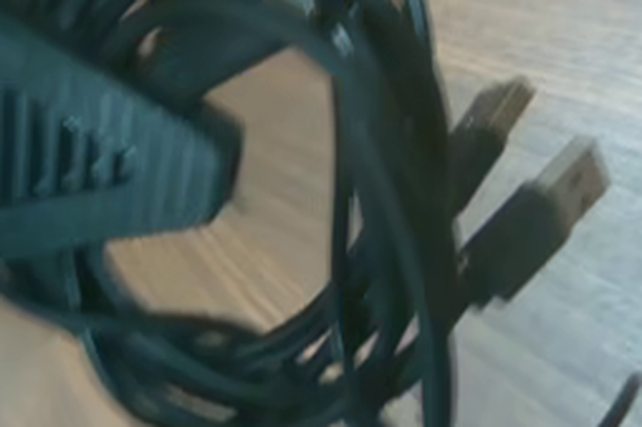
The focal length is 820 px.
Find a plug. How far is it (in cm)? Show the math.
Location: (524, 233)
Edges: (508, 199), (558, 249)
Size in the image = √((558 - 508)² + (249 - 199)²) = 71 px
Real size ≈ 1.2 cm
Distance from the camera = focal length · real size / size in the image = 820 · 1.2 / 71 = 13.9 cm
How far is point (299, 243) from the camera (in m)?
0.404
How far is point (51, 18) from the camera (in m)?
0.132
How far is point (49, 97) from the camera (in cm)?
12.5
